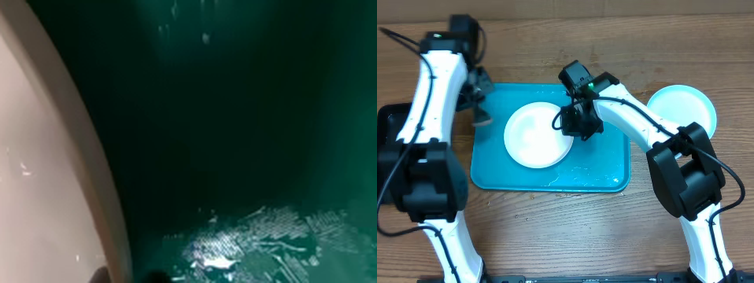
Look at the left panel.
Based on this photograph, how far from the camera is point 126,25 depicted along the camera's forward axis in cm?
9.3

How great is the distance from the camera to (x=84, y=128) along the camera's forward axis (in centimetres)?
9.9

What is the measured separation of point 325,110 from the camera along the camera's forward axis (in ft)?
0.308

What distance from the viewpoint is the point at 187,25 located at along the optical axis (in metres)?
0.091

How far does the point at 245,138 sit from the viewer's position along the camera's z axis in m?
0.098

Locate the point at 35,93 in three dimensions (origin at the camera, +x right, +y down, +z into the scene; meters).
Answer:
(-0.026, -0.008, 0.094)

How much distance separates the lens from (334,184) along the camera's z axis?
0.099 meters

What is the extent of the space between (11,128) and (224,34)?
40mm

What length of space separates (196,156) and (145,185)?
1.1cm

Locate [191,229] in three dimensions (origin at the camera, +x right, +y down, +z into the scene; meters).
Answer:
(0.000, 0.016, 0.107)

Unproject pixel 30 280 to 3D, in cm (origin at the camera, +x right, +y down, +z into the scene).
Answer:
(-3.1, 2.7, 10.9)

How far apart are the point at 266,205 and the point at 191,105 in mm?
22

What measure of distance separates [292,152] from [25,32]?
49mm

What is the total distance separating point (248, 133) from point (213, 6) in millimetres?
22

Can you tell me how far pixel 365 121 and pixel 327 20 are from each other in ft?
0.058

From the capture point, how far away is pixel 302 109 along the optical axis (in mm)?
94

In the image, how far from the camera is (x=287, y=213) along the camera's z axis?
103 millimetres

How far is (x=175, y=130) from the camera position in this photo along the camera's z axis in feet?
0.326
